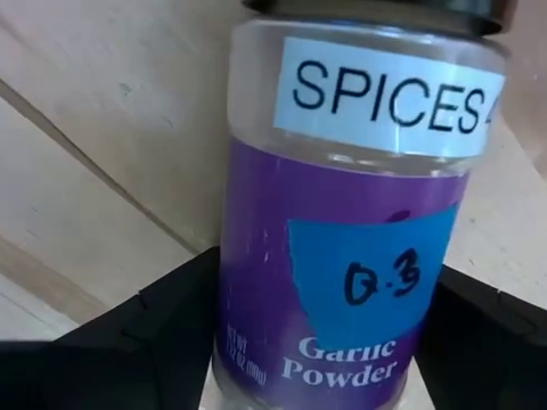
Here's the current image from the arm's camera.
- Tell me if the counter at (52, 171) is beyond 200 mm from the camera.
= No.
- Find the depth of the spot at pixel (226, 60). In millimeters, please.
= 84
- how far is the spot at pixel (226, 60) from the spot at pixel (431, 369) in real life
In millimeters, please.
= 84
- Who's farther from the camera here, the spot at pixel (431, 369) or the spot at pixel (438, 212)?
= spot at pixel (431, 369)
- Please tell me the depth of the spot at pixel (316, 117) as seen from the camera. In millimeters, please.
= 54
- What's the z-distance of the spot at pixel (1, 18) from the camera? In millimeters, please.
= 78
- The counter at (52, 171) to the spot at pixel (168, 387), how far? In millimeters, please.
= 59
